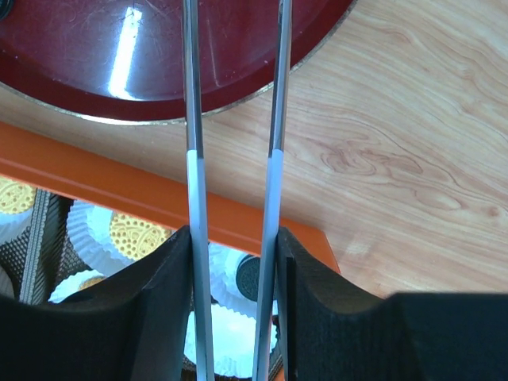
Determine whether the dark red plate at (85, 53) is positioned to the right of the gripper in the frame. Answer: No.
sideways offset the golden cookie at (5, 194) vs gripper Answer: Around 17.0 centimetres left.
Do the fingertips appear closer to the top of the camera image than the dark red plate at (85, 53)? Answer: No.
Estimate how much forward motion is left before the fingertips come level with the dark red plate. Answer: Looks like 12.6 centimetres.
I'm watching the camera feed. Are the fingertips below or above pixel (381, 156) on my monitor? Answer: The fingertips appear below pixel (381, 156) in the photo.
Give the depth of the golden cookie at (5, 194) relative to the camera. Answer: 24.4 centimetres or so.
